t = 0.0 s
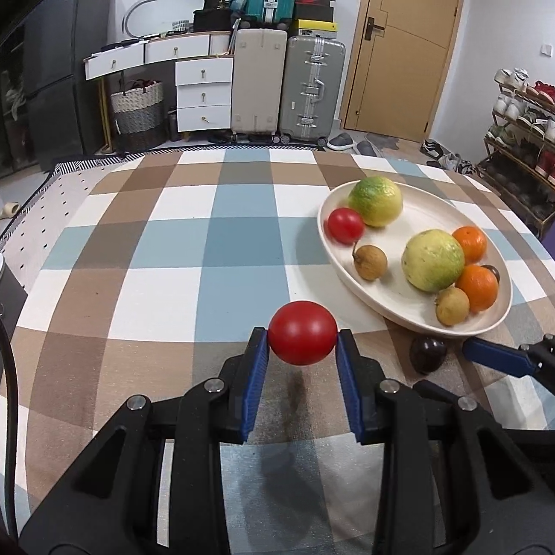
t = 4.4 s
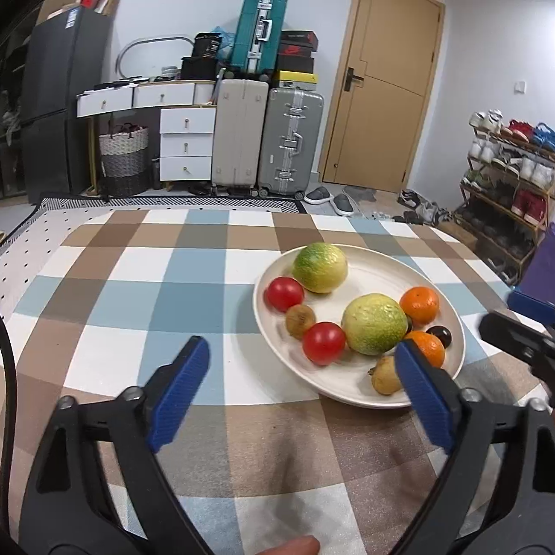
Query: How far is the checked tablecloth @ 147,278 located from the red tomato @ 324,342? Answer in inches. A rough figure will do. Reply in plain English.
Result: Looks like 7 inches.
